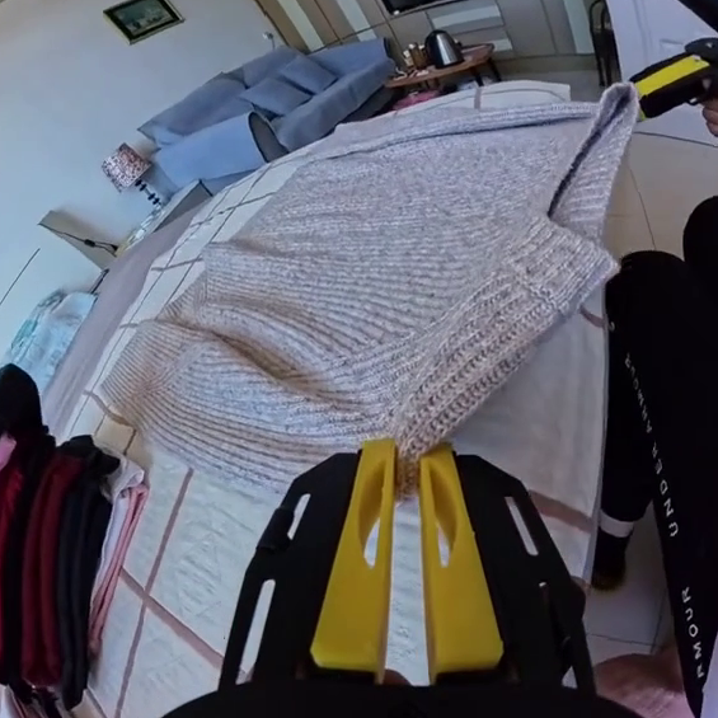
Query: Depth to the surface at <666, 286>, please.
Result: 30.6 centimeters.
Query: How far is the surface at <234, 571> from where the picture was taken?
Result: 24.9 centimeters.
Query: what is distance of the surface at <177, 594> to the camera
Result: 26.6 centimeters.
